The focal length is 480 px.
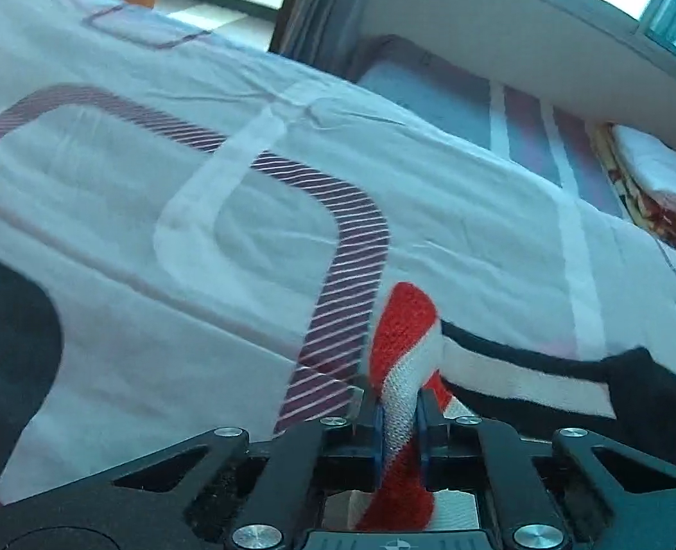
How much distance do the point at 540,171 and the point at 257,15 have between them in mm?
2530

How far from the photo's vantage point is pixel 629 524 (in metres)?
0.05

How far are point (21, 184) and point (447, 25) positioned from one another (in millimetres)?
1645

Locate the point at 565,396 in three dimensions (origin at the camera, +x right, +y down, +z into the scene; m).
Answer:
(0.096, 0.052, 0.183)

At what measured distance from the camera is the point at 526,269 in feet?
0.80

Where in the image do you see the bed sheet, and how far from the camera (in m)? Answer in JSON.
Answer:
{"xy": [140, 159], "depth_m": 0.212}

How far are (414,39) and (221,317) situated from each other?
1643 mm

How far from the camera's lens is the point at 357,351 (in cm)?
18.2

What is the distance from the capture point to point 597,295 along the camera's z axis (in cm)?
24.9

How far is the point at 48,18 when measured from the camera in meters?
0.29

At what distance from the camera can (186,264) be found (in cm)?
18.0

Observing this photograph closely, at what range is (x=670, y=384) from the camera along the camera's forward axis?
204mm

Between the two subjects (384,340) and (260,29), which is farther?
(260,29)

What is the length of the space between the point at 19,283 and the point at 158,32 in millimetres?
248

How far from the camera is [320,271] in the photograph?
0.20m

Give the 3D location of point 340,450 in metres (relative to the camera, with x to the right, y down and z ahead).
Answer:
(0.000, 0.037, 0.097)

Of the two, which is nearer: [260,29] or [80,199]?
[80,199]
